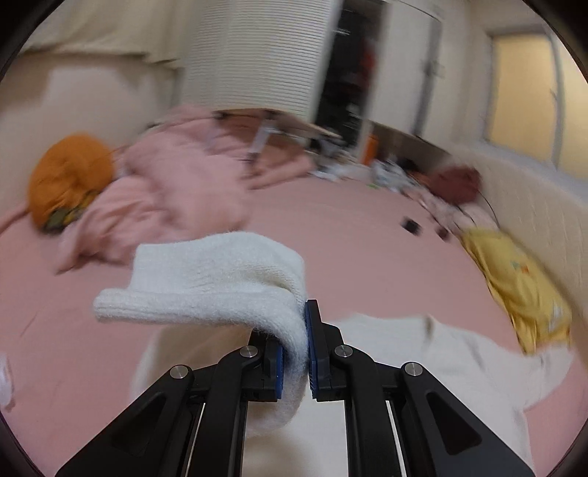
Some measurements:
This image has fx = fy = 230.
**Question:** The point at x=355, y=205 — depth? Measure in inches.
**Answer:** The range from the camera to the point at x=355, y=205 is 34.2 in.

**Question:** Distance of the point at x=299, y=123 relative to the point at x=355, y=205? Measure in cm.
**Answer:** The actual distance between the point at x=355, y=205 and the point at x=299, y=123 is close to 40.5 cm.

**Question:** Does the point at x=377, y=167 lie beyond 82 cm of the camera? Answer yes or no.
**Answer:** yes

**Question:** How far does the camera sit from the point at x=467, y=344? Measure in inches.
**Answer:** In camera coordinates, the point at x=467, y=344 has a depth of 11.9 in.

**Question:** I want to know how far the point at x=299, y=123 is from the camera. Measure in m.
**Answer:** The range from the camera to the point at x=299, y=123 is 0.820 m.

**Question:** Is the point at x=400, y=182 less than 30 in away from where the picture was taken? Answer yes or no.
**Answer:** no

